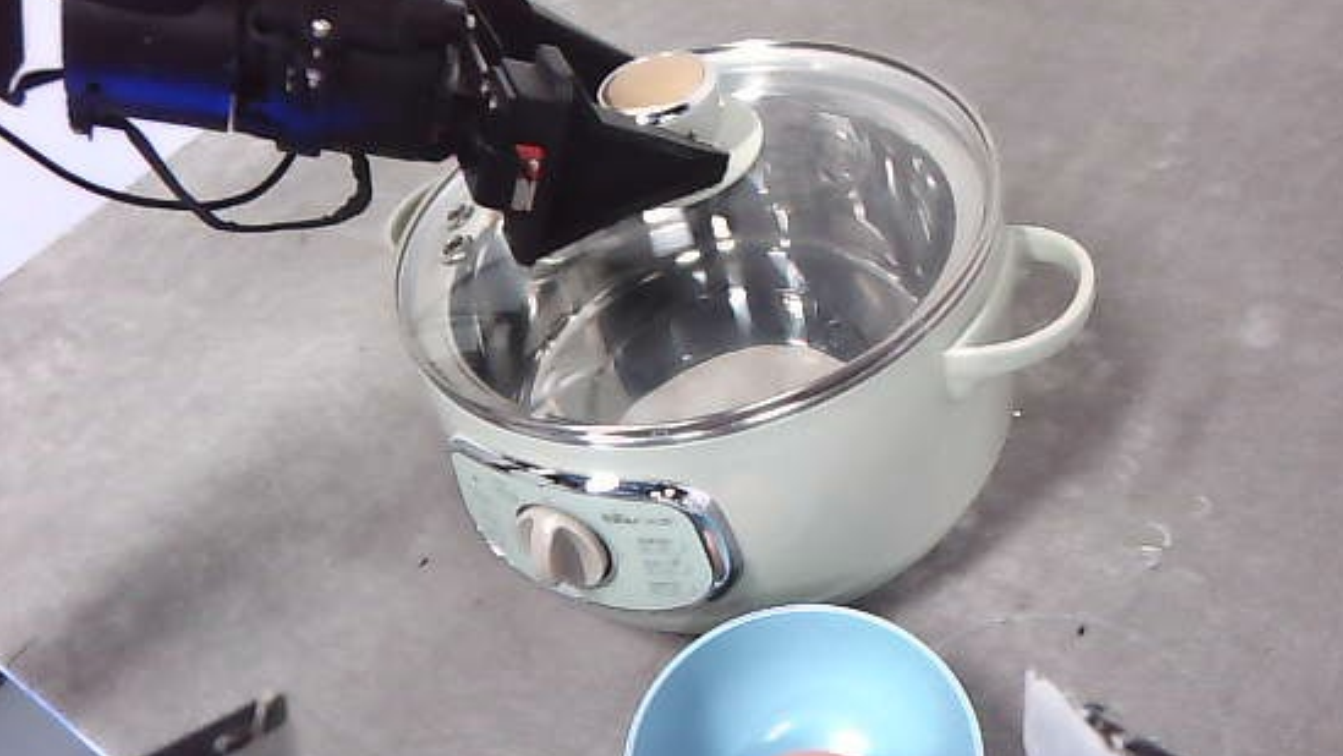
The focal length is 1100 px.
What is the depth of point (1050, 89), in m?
0.664
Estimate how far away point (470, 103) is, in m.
0.368
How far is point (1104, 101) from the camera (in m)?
0.643
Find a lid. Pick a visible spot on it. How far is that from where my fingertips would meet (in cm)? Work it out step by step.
Where the fingertips would meet: pixel (671, 723), depth ≈ 13.4 cm
Lid: pixel (727, 311), depth ≈ 54.1 cm
Forward = object depth − fingertip depth = 54.1 − 13.4 = 40.7 cm
Right of the fingertips ≈ 2.7 cm
Down from the fingertips ≈ -12.4 cm
Straight-line distance = √(forward² + right² + down²) = √(40.7² + 2.7² + (-12.4)²) = 42.6 cm
